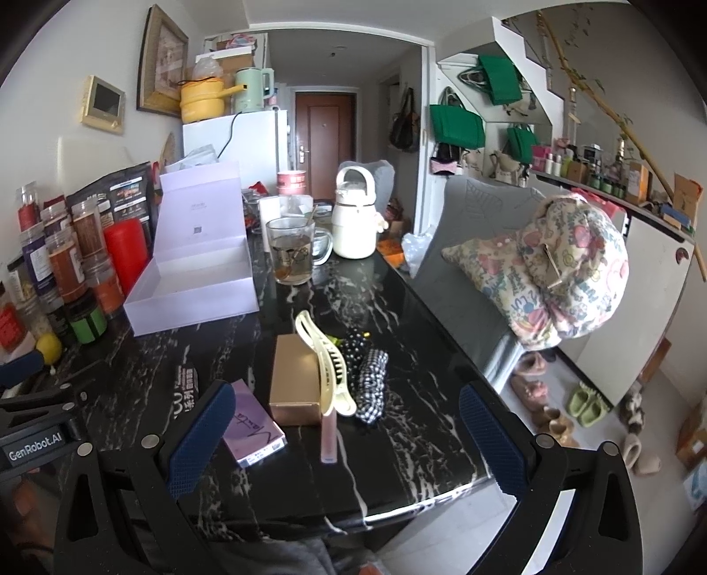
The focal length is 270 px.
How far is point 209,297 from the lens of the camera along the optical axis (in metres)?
0.368

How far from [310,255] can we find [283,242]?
2.29 inches

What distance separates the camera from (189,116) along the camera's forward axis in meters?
0.873

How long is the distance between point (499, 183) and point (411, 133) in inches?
35.35

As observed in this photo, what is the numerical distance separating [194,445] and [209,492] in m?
0.168

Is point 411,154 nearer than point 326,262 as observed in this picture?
No

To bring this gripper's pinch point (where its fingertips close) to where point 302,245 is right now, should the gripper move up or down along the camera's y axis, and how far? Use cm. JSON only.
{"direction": "up", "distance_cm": 13.0}

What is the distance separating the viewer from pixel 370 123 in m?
3.065

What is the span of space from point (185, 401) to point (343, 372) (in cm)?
16.9

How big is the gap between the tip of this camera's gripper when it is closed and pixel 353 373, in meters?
0.147

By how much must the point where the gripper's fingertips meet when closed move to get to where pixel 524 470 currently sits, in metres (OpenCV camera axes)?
(0.048, 0.010, -0.077)

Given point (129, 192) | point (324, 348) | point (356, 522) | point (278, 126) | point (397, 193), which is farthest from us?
point (397, 193)

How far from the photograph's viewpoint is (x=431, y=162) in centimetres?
184.1

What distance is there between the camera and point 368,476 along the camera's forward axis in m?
0.195

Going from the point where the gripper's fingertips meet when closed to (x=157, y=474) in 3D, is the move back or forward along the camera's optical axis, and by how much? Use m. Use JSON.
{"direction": "back", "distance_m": 0.082}

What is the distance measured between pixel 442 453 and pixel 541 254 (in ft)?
1.064

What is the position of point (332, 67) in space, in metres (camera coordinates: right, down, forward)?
(-0.168, -2.716, 2.296)

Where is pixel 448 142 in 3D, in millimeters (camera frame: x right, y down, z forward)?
(756, -1187, 1681)

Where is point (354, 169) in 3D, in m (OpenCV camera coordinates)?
(0.015, -0.269, 0.510)

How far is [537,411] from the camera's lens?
3.143 ft

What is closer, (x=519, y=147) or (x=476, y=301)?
(x=476, y=301)

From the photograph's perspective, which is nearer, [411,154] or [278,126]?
[278,126]

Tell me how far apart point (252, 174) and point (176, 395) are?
1145 mm

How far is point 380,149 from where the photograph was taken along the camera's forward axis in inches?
115.91

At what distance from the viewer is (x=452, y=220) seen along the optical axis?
63.1cm

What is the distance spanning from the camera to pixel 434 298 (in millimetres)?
639

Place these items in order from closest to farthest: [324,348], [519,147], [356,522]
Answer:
[356,522] → [324,348] → [519,147]
